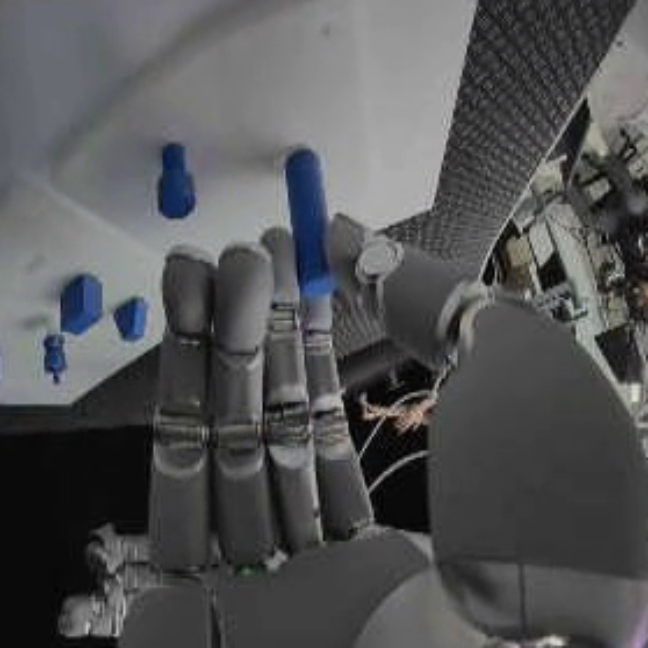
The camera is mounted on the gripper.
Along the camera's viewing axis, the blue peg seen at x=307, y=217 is 12.1 cm out.
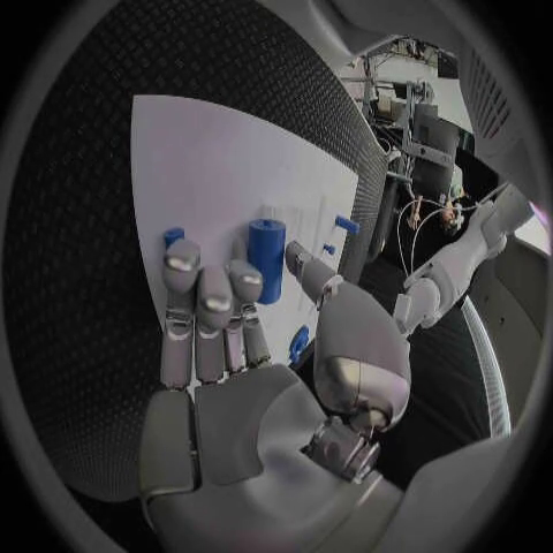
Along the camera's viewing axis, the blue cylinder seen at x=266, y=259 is 13.8 cm out.
